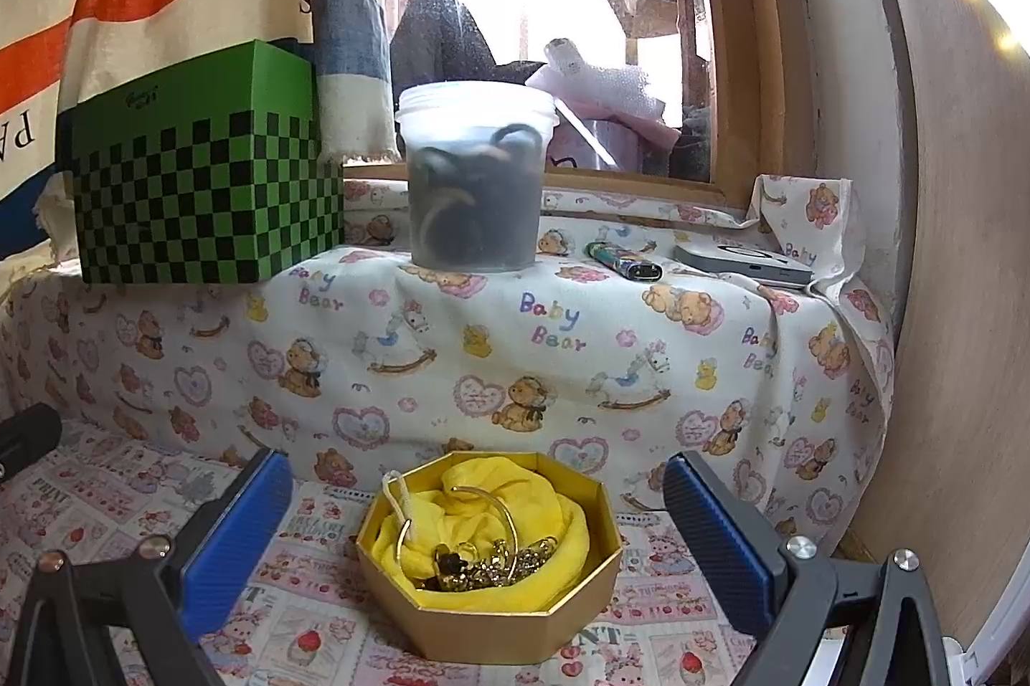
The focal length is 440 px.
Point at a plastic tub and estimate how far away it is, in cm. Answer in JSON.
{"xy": [475, 138], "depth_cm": 21.6}
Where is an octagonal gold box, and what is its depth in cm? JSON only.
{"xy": [444, 636], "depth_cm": 14.3}
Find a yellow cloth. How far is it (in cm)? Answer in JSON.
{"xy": [444, 517], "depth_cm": 21.9}
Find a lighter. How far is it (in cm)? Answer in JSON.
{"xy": [623, 261], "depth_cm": 24.6}
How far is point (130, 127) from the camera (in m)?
0.18
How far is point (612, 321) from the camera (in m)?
0.22
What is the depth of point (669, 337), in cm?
21.9
